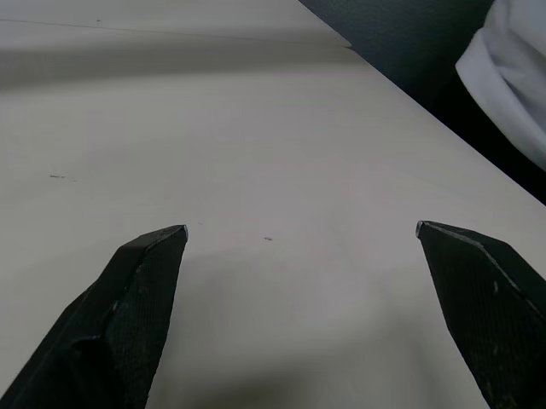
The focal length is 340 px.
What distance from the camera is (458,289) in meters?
0.080

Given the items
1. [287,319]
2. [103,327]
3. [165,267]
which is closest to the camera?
[103,327]

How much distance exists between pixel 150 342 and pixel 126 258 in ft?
0.066

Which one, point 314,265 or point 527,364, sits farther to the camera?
point 314,265

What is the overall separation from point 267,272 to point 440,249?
6.5 centimetres

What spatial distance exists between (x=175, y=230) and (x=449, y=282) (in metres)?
0.074

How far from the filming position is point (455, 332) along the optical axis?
0.268 feet

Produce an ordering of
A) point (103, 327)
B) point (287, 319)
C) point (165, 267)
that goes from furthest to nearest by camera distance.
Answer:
point (287, 319), point (165, 267), point (103, 327)

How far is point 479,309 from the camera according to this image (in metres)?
0.072

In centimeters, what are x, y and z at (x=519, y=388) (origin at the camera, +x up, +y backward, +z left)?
(-3.4, -6.1, -4.6)

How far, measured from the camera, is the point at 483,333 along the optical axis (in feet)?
0.230

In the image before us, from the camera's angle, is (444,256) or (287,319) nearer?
(444,256)

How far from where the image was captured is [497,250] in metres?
0.073

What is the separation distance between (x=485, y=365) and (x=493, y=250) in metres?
0.024

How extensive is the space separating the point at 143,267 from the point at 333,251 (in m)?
0.094

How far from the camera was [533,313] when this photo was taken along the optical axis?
5.9cm

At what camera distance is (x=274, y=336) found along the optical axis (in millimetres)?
115

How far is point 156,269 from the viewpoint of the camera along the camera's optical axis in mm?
78

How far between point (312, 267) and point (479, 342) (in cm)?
7.3

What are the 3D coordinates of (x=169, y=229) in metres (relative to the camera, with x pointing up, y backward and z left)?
(-0.007, -0.097, 0.029)

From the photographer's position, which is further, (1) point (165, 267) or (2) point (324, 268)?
(2) point (324, 268)

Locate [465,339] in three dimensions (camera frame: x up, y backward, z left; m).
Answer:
(-0.032, -0.078, -0.046)

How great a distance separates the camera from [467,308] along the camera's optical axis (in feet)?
0.250
